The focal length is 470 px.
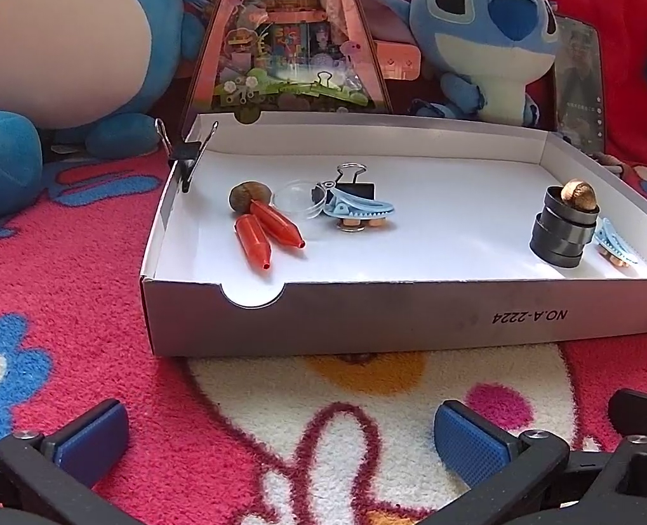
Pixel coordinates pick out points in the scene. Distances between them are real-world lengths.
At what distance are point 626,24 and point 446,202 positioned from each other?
40.8 centimetres

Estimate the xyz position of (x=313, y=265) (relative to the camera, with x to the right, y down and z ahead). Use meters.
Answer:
(-0.005, 0.001, 0.226)

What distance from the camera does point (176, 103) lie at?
383 millimetres

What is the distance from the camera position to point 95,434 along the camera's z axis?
11.0cm

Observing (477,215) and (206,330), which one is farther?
(477,215)

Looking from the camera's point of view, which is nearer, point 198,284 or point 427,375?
point 198,284

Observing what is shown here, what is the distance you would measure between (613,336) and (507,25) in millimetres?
272

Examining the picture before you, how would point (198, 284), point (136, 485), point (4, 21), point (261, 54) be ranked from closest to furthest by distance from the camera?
1. point (136, 485)
2. point (198, 284)
3. point (4, 21)
4. point (261, 54)

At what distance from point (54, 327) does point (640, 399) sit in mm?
233

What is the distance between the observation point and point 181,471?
0.422 feet

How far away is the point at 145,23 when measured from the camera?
310 mm

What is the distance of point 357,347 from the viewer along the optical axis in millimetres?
174

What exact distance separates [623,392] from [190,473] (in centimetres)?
15.9

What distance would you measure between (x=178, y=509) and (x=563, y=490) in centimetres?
10.1

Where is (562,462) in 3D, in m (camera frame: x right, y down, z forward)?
(0.050, 0.040, 0.082)

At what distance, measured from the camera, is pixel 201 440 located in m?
0.139

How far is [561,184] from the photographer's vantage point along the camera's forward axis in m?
0.358

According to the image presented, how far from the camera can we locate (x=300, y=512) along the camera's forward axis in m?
0.121

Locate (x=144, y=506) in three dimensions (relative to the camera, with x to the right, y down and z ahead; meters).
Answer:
(-0.051, 0.070, 0.116)

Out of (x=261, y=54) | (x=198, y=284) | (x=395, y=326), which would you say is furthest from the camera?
(x=261, y=54)

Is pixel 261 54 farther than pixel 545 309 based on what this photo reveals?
Yes

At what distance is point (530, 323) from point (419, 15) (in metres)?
0.306

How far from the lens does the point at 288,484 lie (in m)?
0.129
